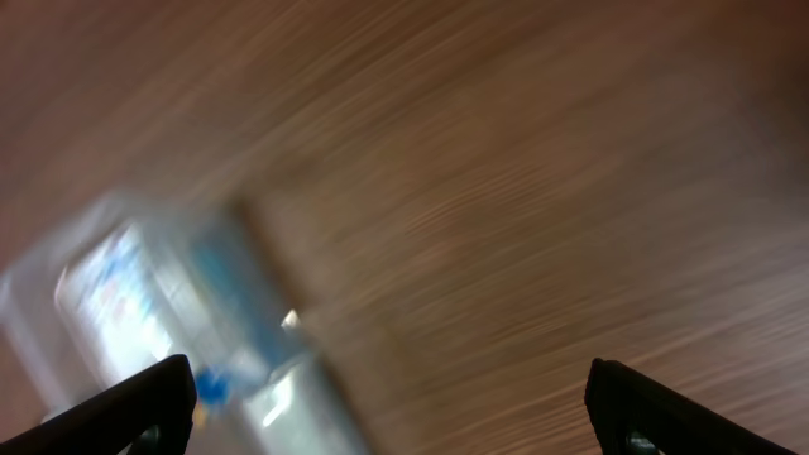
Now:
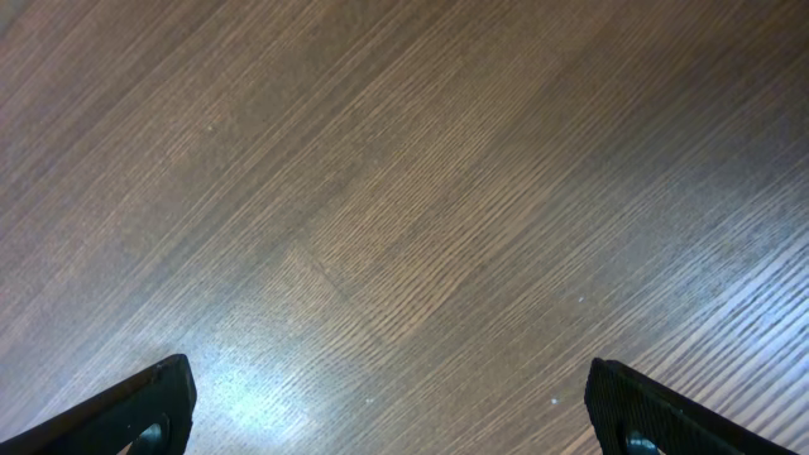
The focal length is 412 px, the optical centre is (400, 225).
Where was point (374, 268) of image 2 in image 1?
[546, 122]
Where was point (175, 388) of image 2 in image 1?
on the gripper
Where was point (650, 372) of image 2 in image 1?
[800, 287]
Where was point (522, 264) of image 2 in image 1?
[702, 152]
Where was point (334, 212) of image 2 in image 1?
[519, 57]
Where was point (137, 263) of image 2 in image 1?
[305, 67]
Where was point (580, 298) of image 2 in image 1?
[752, 200]
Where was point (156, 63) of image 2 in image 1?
out of view
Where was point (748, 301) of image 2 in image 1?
out of view
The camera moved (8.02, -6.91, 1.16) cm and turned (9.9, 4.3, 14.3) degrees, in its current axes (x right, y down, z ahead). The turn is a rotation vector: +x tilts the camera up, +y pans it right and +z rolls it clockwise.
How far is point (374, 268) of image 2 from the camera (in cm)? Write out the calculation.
Match in image 1: (546, 122)
Lens distortion: small
Without the rotation = (546, 122) rotated by (-9.9, -4.3, -14.3) degrees = (489, 169)
Shift in x = 489 - 374 = 115 px
Pixels from centre = 489 - 400 = 89 px
Depth = (focal length * move right - pixels from centre * move ahead) / shift = (412 * 8.02 - 89 * 1.16) / 115 = (3304.24 - 103.24) / 115 = 3201 / 115 = 27.8 cm
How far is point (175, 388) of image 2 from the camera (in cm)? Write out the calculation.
Match in image 1: it moves with the camera, so can't triangulate
Depth by eye ~ 8.6 cm
